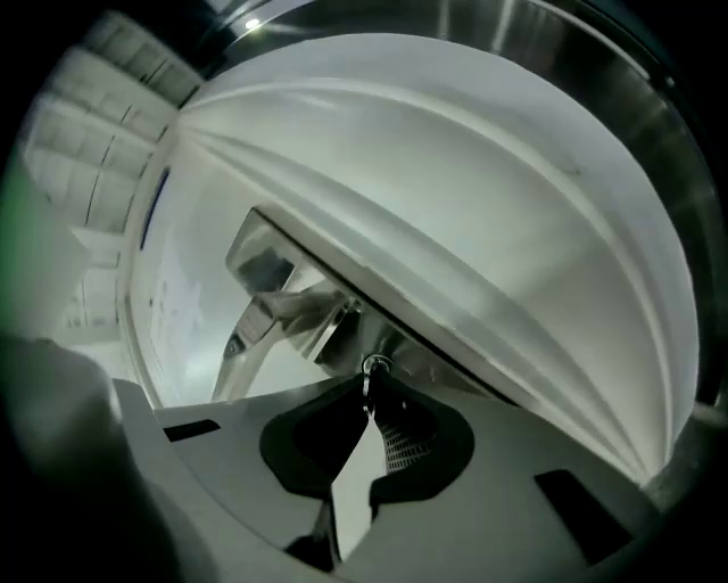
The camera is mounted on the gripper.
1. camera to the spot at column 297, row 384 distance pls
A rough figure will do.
0.14 m
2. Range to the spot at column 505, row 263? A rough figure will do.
0.07 m
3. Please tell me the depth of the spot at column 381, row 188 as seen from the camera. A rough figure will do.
0.09 m
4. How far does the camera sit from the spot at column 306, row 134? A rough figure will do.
0.10 m
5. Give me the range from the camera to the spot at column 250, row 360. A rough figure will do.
0.08 m
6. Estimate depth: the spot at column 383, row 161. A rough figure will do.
0.08 m
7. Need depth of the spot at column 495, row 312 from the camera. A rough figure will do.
0.08 m
